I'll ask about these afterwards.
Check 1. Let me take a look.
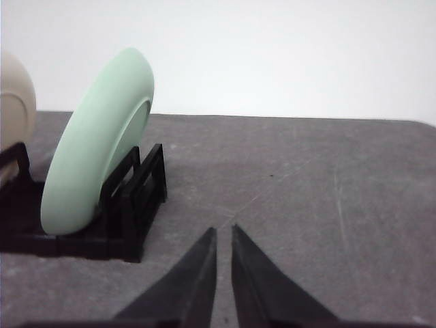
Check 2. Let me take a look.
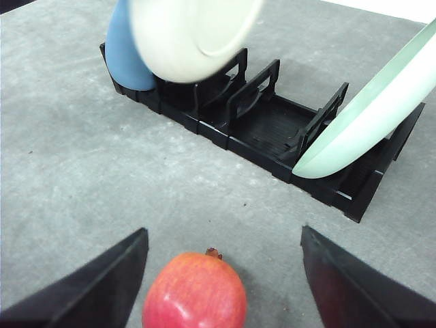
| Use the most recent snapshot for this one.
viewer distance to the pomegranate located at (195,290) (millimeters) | 214 |
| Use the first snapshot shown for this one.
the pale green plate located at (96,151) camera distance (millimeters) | 237 |
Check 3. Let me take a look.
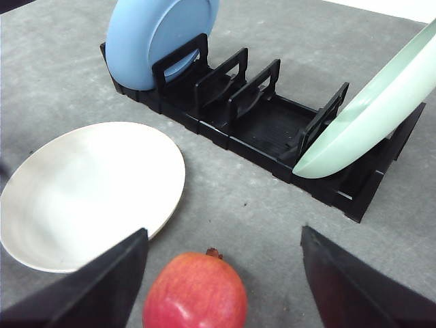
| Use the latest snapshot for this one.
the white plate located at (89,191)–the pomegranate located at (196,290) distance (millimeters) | 213 |
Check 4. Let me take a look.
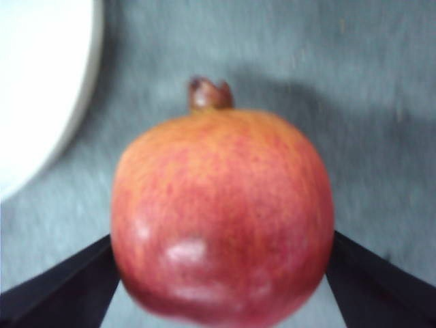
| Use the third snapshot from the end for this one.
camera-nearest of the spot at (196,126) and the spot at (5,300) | spot at (5,300) |
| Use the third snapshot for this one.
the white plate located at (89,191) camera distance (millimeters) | 365 |
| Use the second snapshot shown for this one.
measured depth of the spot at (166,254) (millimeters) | 308 |
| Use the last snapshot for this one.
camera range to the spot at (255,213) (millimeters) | 79 |
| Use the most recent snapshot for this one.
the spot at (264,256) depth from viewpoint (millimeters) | 79 |
